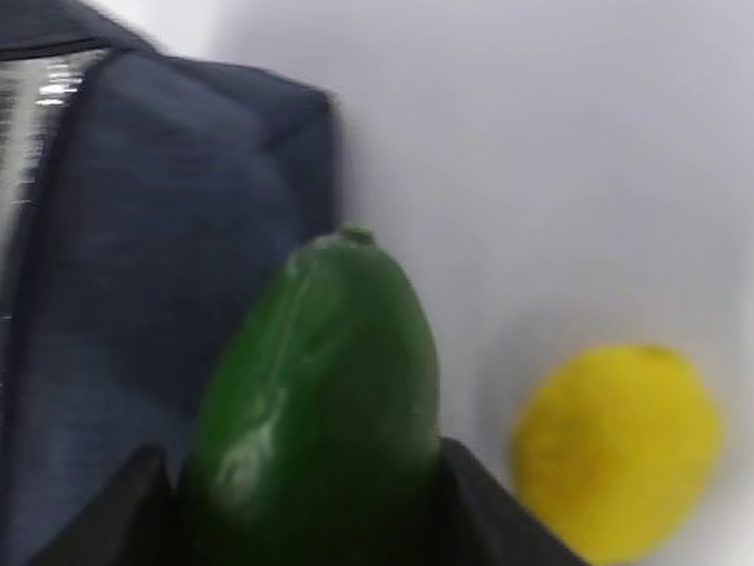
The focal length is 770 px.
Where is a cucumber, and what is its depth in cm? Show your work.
Location: (305, 500)
Edges: (184, 475), (431, 506)
Size in pixels = sqrt((431 - 184)**2 + (506 - 475)**2) = 249 px
Physical size ~ 3.3 cm
Depth = focal length * physical size / size in pixels = 770 * 3.3 / 249 = 10.2 cm
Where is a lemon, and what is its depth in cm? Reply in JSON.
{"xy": [617, 434], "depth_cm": 20.4}
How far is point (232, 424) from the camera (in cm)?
9.8
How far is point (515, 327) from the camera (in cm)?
26.3
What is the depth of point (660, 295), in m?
0.23
